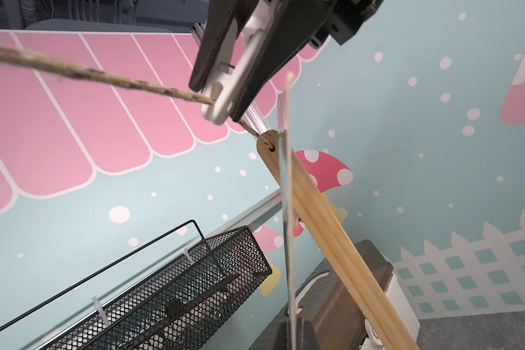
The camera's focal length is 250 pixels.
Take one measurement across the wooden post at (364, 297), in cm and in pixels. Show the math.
Physical size ≈ 2.2 cm
Opposite edges: (356, 303), (380, 287)
Size in the image = sqrt((380 - 356)^2 + (303 - 287)^2) = 29 px
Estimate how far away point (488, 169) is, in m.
0.445
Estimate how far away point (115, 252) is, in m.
0.421
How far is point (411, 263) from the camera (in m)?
0.603
